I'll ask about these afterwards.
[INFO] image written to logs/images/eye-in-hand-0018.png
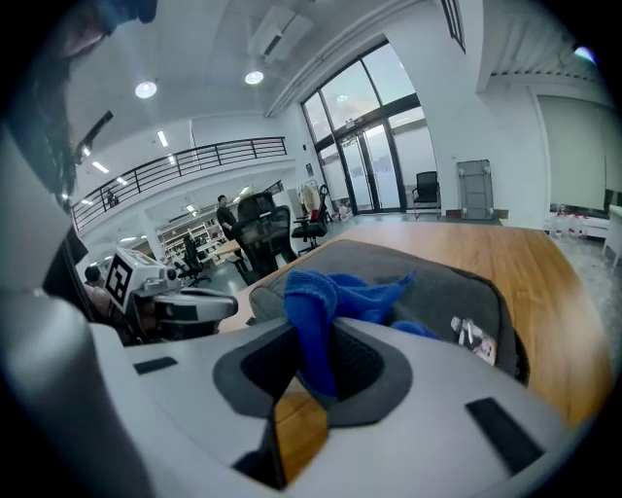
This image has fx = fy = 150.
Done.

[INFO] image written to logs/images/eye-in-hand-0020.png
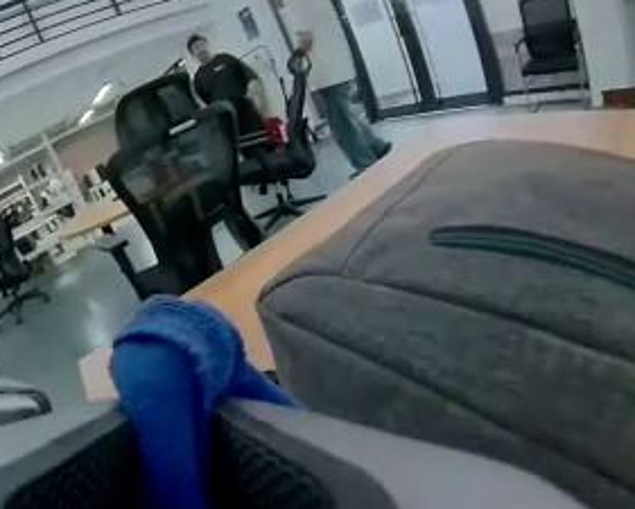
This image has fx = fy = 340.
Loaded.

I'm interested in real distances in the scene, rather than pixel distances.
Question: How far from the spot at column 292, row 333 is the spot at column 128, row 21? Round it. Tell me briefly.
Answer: Somewhere around 5.6 m.

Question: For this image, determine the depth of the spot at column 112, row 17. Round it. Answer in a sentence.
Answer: The camera is 3.8 m from the spot at column 112, row 17.

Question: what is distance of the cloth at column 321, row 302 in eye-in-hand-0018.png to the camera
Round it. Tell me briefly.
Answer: Maybe 0.1 m.

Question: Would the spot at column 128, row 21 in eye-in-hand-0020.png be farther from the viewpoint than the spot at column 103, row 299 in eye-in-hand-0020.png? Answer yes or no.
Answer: Yes

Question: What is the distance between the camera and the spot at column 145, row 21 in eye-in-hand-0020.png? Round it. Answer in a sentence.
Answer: I'd estimate 4.0 m.

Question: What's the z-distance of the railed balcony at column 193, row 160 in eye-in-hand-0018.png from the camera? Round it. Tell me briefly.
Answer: 3.6 m.

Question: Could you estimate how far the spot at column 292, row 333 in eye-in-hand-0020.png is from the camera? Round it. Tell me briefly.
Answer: Around 0.2 m.

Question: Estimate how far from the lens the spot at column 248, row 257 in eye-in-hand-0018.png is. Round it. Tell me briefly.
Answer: Somewhere near 1.1 m.

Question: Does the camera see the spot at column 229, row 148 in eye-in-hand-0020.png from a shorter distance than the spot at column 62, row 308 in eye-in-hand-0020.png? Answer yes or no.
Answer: Yes

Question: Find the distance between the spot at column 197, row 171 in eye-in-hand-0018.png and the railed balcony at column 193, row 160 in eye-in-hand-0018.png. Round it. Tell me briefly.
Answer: 0.5 m

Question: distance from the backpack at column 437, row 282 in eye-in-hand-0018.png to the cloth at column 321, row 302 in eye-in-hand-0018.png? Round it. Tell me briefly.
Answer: roughly 0.2 m

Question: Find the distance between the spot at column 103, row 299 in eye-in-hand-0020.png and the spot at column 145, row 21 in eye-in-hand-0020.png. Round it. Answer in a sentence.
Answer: They're about 4.3 m apart.

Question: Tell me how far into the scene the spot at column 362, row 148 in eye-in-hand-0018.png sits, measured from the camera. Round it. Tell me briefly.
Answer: Maybe 3.7 m.

